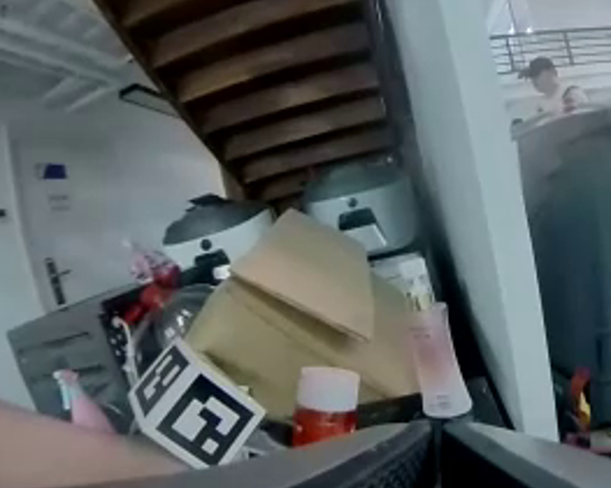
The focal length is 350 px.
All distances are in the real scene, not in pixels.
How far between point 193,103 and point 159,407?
220.1 cm

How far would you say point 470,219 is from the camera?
2.987 ft

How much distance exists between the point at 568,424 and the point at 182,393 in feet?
3.556

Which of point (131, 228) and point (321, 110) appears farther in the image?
point (131, 228)

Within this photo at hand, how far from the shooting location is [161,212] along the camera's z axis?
3.557 m

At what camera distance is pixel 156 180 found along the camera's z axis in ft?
11.661

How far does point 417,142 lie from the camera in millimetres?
2343

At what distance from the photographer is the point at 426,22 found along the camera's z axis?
0.883m

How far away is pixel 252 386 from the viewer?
681 millimetres

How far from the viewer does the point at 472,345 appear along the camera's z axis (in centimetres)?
147.8

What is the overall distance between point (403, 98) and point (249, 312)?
213.7 cm

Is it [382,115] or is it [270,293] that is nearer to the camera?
[270,293]

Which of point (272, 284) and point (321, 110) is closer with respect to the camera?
point (272, 284)

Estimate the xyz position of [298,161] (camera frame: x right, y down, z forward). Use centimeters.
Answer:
(-6.5, -58.7, 256.6)

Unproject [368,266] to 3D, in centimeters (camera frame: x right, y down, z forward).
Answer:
(15.8, 5.8, 90.3)

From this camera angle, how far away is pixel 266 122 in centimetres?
237.0

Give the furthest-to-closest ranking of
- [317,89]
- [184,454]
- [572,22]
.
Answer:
1. [572,22]
2. [317,89]
3. [184,454]

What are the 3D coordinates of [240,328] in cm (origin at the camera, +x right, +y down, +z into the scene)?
(-11.7, 14.6, 63.7)

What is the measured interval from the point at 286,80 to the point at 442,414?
206.5 centimetres

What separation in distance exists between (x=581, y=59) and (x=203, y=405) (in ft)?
20.007

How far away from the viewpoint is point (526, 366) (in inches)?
27.96

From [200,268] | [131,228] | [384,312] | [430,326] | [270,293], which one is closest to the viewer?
[430,326]

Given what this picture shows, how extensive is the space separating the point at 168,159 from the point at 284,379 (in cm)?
348.9
